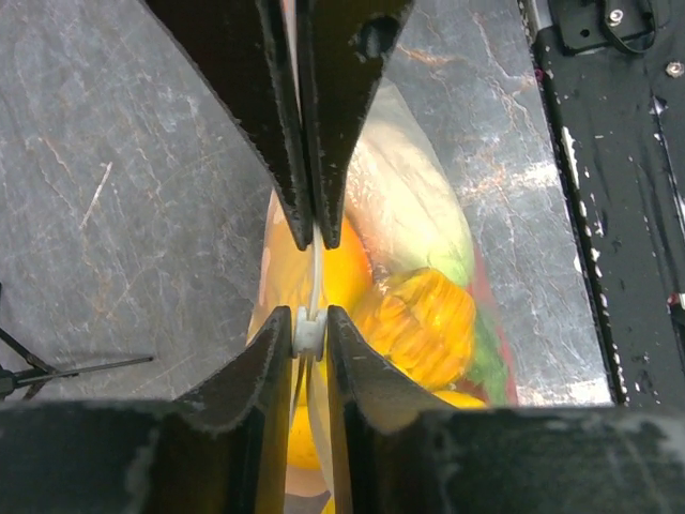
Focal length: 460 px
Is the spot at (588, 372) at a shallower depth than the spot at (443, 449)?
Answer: no
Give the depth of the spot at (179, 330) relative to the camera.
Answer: The spot at (179, 330) lies at roughly 15.5 inches from the camera.
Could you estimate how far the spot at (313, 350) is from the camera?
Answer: As far as I can tell, the spot at (313, 350) is 5.1 inches from the camera.
